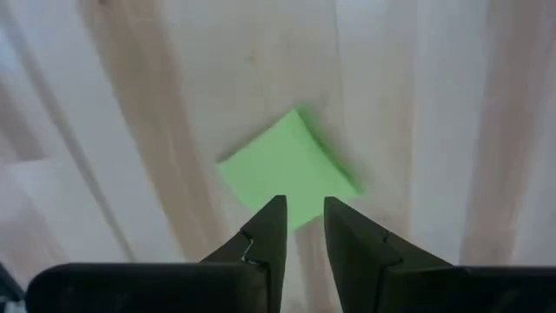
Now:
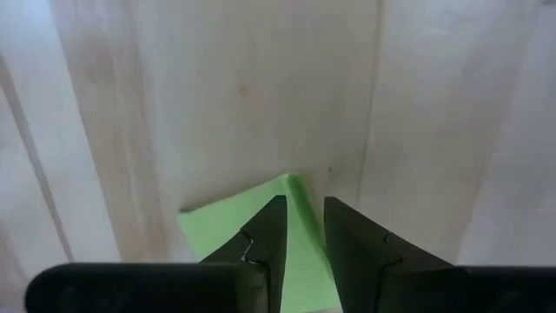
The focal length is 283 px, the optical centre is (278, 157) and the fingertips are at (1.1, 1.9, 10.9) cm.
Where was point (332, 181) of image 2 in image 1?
[325, 107]
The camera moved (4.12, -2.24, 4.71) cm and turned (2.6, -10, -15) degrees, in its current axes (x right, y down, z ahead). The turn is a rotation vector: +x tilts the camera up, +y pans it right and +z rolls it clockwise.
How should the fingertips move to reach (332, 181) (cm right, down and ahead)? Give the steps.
In image 1: (325, 107)
Lens distortion: small
With the camera's turn undone = (325, 107) rotated by (-2.6, 10, 15) degrees = (387, 139)
Parallax in x = 387 - 332 = 55 px
Pixels from centre = 387 - 278 = 109 px
Depth = (focal length * move right - pixels from centre * move ahead) / parallax = (283 * 4.12 - 109 * 4.71) / 55 = (1165.96 - 513.39) / 55 = 652.57 / 55 = 11.9 cm
Right of the camera = (x - centre x) * depth / focal length = (332 - 278) * 11.9 / 283 = 2.3 cm
Down from the camera = (y - centre y) * depth / focal length = (181 - 157) * 11.9 / 283 = 1.0 cm
From the fingertips = (right, down, depth) - fingertips = (2.3, 1.0, 11.9) - (1.1, 1.9, 10.9) = (1.2, -0.9, 1.0) cm
Between the fingers? maybe
